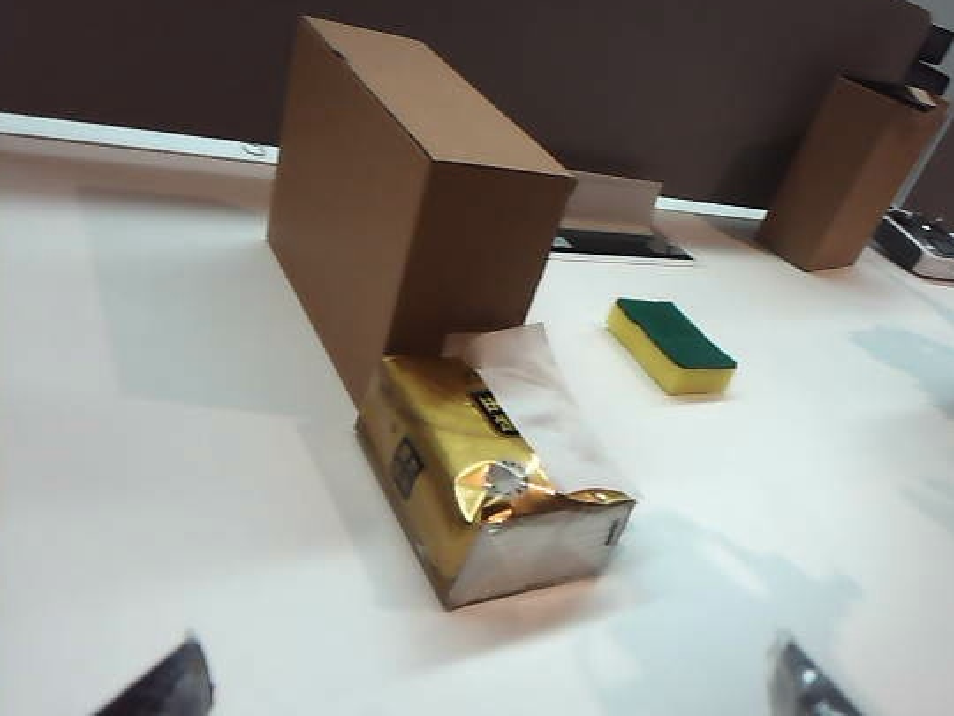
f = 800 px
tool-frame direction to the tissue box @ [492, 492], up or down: Down.
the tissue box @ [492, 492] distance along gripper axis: 235 millimeters.
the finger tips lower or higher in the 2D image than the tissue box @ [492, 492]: Lower.
